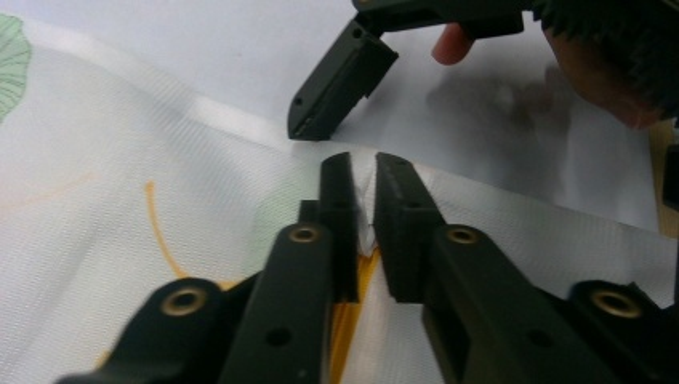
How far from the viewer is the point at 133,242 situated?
0.104m

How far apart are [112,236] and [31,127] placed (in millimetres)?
52

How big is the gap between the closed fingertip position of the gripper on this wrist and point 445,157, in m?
0.040

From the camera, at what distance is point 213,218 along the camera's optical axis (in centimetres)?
11.1

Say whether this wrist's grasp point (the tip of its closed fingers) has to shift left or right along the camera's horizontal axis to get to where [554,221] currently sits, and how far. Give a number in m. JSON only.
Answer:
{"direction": "right", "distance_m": 0.064}

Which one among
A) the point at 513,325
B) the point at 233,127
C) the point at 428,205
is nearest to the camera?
the point at 513,325

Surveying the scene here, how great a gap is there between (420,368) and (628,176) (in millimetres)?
114

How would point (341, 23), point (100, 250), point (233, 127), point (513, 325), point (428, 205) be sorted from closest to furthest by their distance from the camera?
point (513, 325), point (428, 205), point (100, 250), point (233, 127), point (341, 23)

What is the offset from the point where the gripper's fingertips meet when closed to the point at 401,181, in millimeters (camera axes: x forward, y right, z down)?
(-34, 4, -4)

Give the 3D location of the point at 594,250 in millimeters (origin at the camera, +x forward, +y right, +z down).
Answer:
(115, 85, 19)

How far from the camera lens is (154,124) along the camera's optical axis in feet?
0.403

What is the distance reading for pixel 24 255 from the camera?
0.099 meters

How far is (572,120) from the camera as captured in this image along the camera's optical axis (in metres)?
0.147

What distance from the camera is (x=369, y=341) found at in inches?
3.98

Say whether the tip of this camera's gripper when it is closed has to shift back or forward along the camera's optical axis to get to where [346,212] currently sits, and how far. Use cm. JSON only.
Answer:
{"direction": "back", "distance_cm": 4.6}

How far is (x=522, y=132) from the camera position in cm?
14.1

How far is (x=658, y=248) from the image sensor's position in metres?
0.113

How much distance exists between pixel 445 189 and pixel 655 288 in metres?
0.073

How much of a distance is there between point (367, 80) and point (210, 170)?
61 mm

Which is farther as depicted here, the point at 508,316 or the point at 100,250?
the point at 100,250

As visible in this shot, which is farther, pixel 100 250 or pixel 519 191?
pixel 519 191

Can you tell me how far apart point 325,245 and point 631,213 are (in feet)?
0.431

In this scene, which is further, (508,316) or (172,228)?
(172,228)

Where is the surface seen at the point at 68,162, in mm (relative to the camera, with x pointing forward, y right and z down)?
(112, -89, -10)

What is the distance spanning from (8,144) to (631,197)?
22.2cm

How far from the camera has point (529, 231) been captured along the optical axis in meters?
0.119

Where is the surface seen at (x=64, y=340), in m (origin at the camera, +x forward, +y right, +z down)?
(0.091, -0.073, 0.039)
